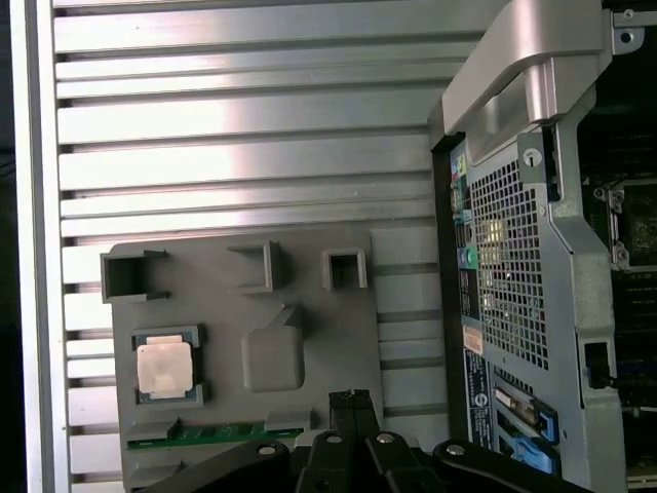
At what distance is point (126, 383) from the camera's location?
334mm

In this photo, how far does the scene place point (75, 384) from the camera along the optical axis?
13.50 inches

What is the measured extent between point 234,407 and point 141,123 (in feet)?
0.828

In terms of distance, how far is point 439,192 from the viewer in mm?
329

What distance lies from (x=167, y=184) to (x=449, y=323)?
26.1cm

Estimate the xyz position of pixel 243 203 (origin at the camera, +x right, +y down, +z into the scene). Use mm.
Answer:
(-70, -40, 346)

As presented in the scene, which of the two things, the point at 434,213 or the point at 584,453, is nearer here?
the point at 584,453

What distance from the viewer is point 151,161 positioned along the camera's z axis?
0.346m

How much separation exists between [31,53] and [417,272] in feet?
1.264

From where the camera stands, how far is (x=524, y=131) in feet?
0.682

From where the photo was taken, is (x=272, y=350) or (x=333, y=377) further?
(x=333, y=377)

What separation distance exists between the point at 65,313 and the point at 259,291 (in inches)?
7.13

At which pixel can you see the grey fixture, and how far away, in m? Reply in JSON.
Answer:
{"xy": [221, 340], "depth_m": 0.337}

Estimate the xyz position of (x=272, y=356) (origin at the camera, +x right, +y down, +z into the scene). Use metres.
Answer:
(-0.026, 0.051, 0.198)

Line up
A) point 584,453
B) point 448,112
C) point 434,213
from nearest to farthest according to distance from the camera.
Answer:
point 584,453, point 448,112, point 434,213

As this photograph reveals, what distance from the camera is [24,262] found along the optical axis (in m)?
0.343

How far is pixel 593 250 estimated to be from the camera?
17.6 cm

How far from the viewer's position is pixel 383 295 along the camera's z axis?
0.345m
